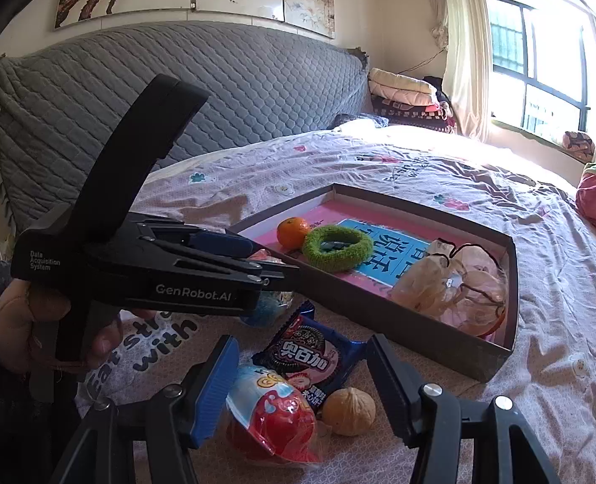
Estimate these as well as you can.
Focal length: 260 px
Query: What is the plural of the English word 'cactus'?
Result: Cacti or cactuses.
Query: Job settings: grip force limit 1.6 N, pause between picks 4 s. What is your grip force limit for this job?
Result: 1.6 N
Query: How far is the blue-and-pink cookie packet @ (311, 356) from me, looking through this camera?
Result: 15.7 cm, roughly.
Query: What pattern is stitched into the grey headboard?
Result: A quilted diamond-like pattern.
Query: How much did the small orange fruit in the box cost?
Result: I can't tell its price from the photo.
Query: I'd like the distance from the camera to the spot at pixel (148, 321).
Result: It's roughly 20.9 cm from the lens.
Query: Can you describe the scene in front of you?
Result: A shallow open box sits on a bed with a patterned sheet, holding an orange fruit, a fuzzy green ring and a crumpled translucent item. Some wrapped snacks and a walnut lie in front of it, and a hand holds a black gripper device on the left. Behind are a grey headboard, a stack of folded bedding and a bright window with curtains.
